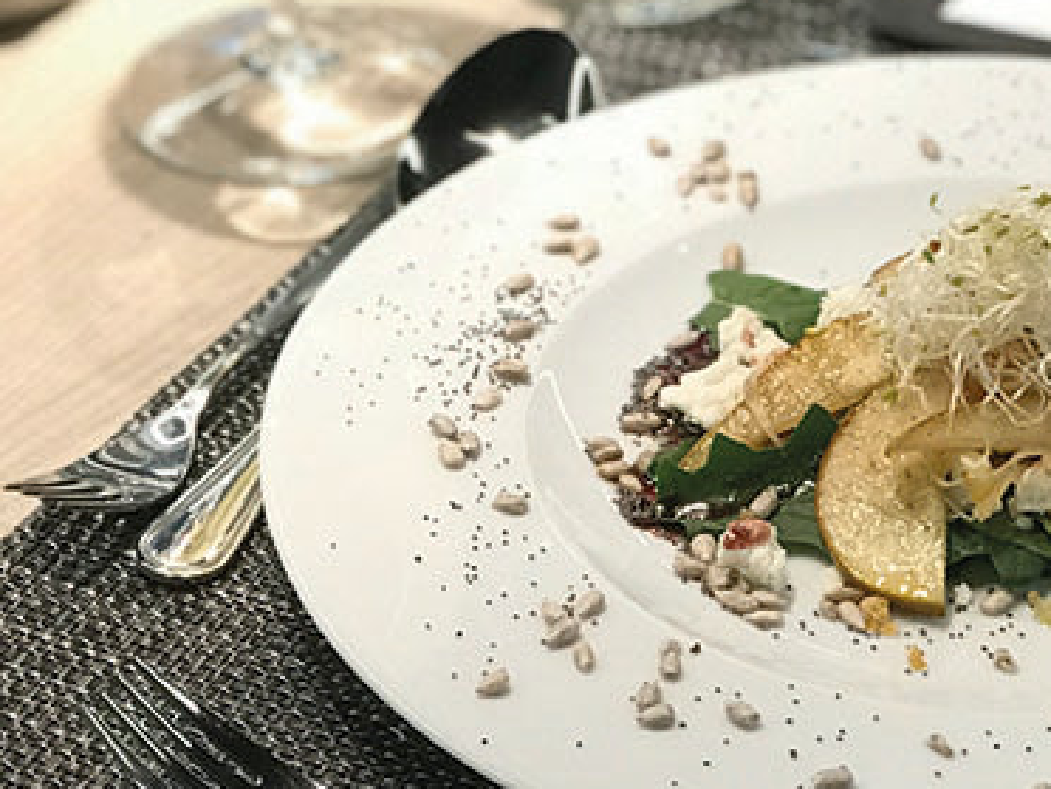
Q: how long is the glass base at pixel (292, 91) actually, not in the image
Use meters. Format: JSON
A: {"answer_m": 0.089}
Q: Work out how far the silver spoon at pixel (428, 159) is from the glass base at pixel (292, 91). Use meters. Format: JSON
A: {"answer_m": 0.078}
